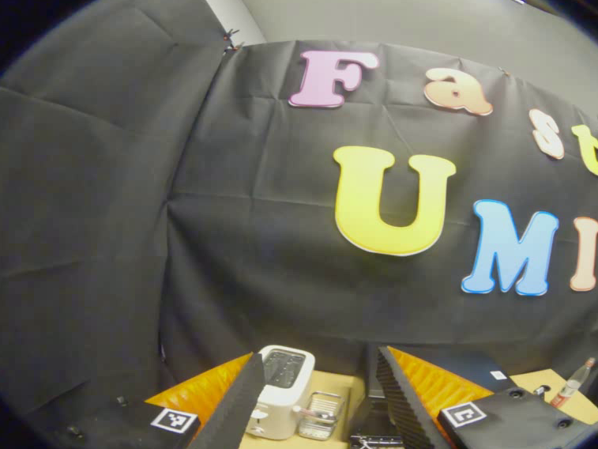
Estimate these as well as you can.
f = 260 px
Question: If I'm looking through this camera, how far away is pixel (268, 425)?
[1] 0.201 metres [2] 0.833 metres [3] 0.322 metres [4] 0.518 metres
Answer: 3

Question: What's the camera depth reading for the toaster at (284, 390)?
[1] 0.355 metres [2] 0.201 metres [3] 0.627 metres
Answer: 1

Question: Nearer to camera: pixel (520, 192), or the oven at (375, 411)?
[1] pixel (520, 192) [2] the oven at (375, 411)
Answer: 2

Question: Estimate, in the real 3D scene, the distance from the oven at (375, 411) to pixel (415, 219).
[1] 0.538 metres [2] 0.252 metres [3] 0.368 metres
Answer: 1

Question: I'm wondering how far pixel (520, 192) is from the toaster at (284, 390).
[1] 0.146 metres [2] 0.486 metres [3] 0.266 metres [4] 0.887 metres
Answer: 4

